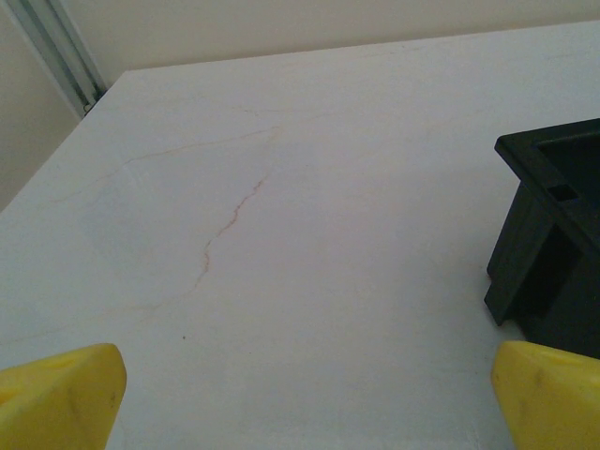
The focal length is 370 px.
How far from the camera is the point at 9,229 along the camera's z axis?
0.267m

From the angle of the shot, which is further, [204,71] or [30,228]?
[204,71]

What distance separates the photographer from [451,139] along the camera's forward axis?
0.268 m

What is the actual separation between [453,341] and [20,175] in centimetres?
42.1

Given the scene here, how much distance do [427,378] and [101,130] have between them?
0.350 meters

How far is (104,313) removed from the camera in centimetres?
20.4

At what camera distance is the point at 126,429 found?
15.9 cm

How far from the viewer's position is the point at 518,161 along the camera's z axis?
0.128 meters

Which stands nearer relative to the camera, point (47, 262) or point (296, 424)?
point (296, 424)

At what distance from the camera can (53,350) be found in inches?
7.54

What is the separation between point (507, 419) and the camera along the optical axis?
3.48 inches

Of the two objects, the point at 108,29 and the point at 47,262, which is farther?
the point at 108,29

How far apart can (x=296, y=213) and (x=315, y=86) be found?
170 mm

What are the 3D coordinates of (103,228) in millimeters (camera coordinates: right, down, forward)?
(-136, 3, 253)

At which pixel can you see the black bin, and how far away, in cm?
[553, 244], 12.4 cm

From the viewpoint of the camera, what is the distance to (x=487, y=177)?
0.235 m

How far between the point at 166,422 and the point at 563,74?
0.381 meters

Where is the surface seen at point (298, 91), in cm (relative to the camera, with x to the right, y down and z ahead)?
(-0.2, -12.7, 35.0)
